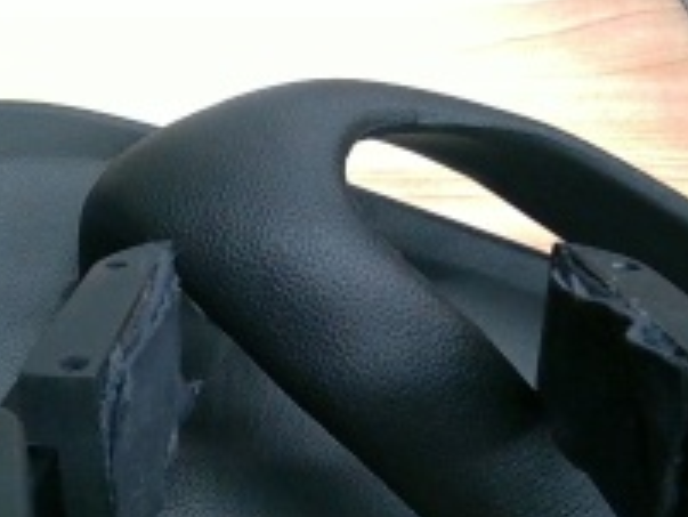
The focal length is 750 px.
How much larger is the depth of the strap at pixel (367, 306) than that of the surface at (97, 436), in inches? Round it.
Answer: ~1 in
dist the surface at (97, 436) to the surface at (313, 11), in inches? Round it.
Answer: ~7 in
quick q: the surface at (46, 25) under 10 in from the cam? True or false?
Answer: true
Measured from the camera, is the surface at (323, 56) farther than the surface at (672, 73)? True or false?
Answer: false
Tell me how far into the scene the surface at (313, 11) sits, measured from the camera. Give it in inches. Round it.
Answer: ~8 in
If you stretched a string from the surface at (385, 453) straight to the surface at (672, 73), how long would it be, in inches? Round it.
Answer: ~8 in
